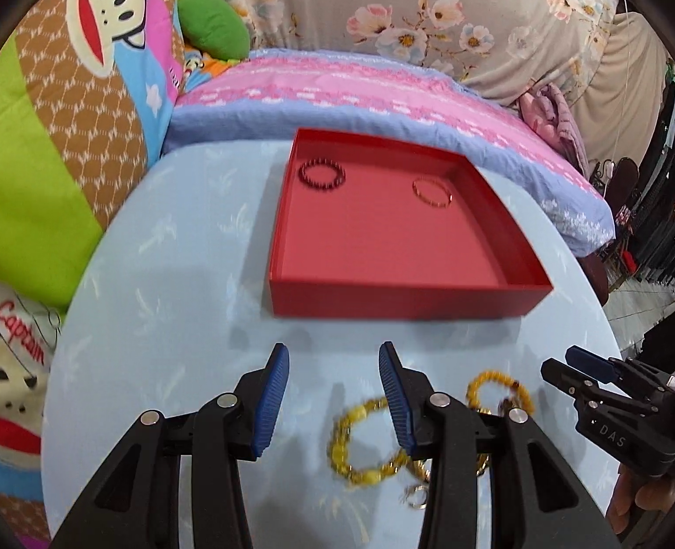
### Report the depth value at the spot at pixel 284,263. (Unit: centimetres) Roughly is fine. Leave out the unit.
23

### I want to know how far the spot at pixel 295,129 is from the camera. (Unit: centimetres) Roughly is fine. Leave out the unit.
41

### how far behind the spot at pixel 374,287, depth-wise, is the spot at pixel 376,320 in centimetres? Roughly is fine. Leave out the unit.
4

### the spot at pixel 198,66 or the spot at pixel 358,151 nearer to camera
spot at pixel 358,151

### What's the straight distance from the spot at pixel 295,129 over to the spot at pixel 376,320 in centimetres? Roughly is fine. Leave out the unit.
36

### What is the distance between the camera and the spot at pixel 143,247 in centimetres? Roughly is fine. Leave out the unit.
22

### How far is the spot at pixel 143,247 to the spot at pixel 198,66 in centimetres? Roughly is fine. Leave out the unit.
58

